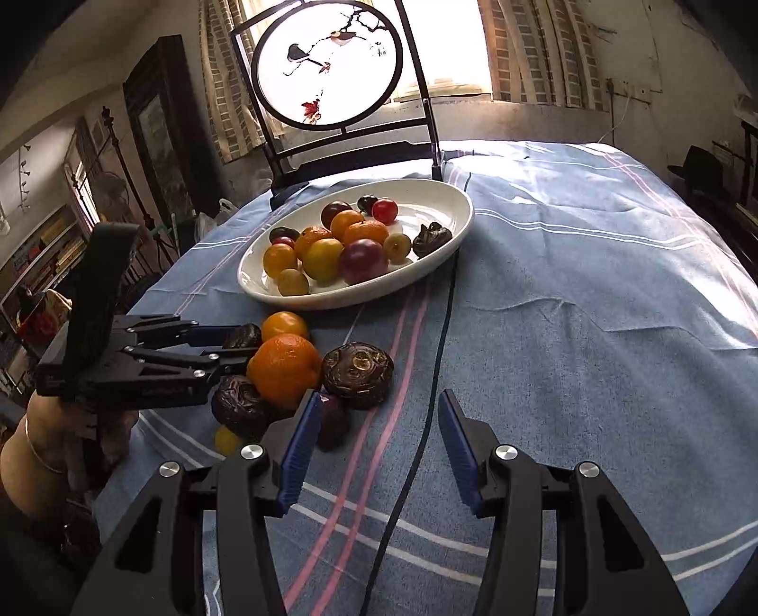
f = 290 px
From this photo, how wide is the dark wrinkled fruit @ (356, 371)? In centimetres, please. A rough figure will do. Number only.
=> 4
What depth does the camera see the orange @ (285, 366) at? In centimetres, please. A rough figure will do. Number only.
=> 15
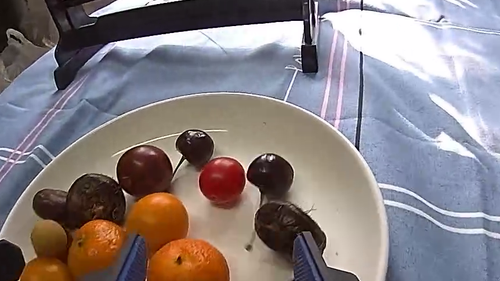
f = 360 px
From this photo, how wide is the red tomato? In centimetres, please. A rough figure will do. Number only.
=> 3
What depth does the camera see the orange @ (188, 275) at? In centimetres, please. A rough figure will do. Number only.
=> 17
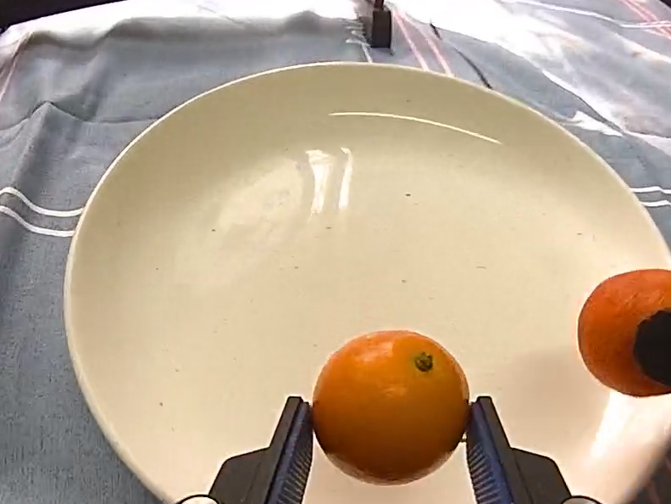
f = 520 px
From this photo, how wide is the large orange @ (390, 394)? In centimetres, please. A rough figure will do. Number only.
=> 3
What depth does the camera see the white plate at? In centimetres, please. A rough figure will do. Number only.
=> 24
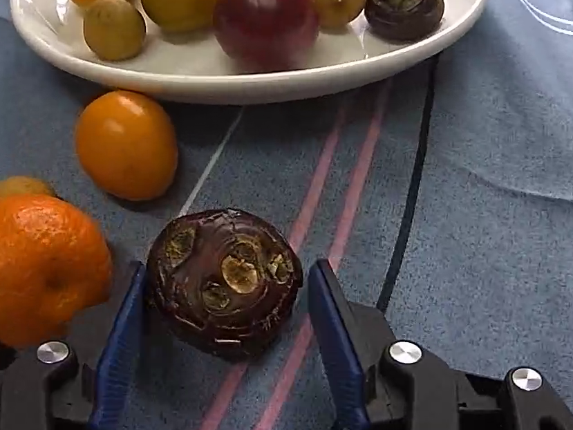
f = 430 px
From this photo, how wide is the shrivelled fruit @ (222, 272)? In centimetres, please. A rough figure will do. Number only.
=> 4
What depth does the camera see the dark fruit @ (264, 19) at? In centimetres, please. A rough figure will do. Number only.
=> 14
